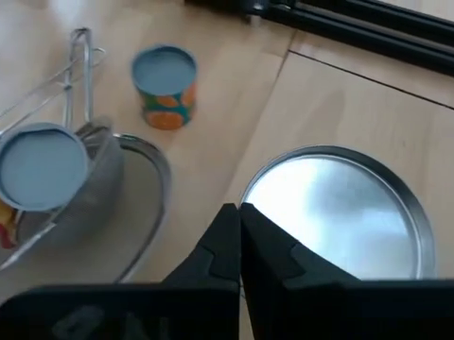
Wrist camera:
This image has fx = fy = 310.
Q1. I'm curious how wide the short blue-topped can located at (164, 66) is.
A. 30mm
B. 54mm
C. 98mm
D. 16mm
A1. B.

